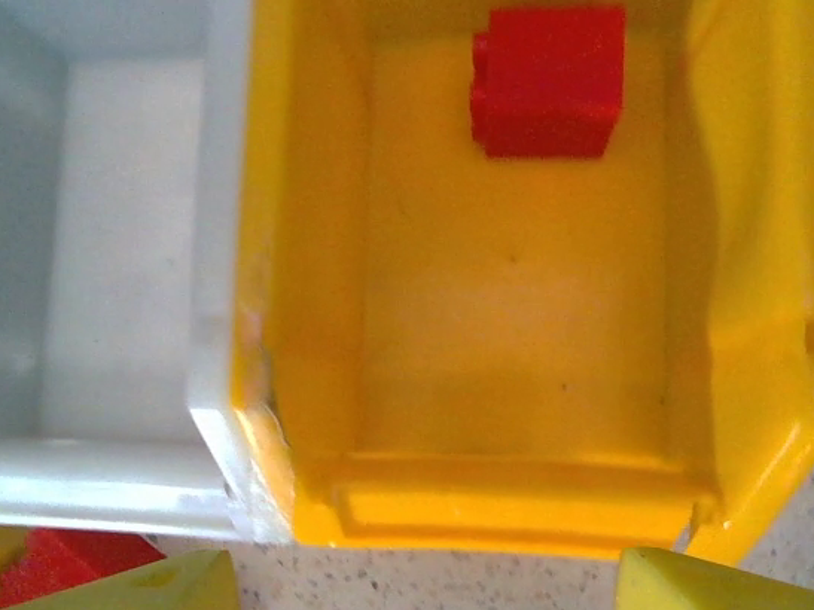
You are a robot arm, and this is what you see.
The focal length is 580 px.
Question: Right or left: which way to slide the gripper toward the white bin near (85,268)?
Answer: left

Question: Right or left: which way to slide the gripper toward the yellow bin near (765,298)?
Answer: right

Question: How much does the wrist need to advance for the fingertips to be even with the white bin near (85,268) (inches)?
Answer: 5.5

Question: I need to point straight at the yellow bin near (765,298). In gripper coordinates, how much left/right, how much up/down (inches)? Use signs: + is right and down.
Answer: [2.8, -1.2]

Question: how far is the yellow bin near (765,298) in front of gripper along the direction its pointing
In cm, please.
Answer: 4.5

